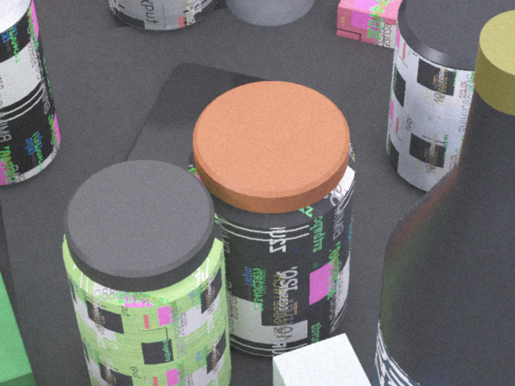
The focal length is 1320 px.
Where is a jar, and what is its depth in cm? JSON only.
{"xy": [148, 277], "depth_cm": 55.8}
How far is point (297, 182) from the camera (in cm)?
58.9
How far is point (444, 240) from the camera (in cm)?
45.9
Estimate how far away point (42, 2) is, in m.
0.866
